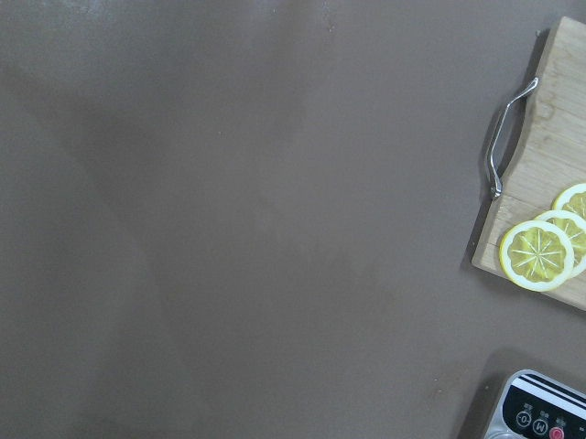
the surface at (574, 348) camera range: 0.364 m
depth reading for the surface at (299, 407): 0.349 m
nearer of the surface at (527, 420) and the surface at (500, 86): the surface at (527, 420)
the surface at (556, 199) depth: 0.362 m
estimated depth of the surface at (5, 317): 0.348 m
